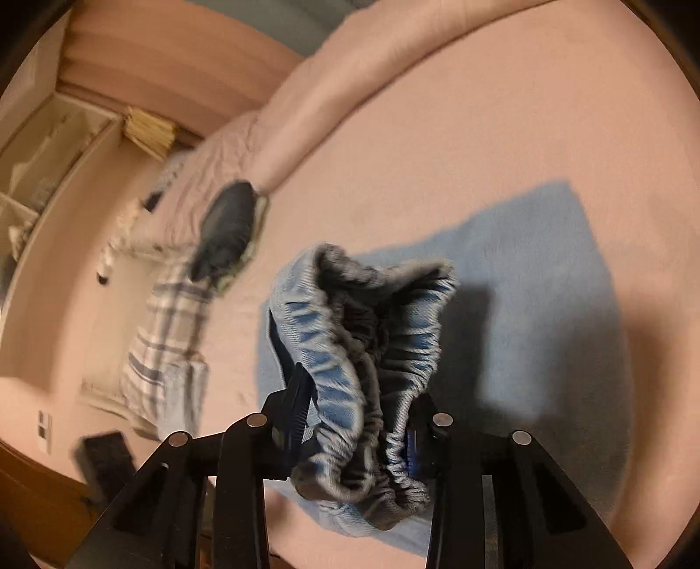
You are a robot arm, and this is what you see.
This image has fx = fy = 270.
1. Can you tell how far the point at column 511, row 173 is from the camera (inches)? Number only.
5.7
2. Find the distance between the point at column 220, row 156 and the camera. [inches] Number only.
35.3
3. Give the depth of the point at column 154, row 122 relative to the camera. [inches] Number only.
36.6
